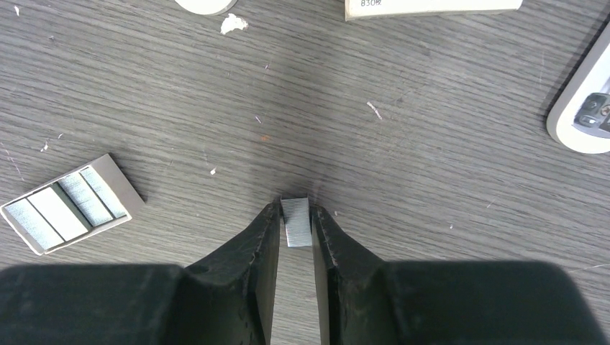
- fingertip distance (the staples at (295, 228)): 0.7 cm
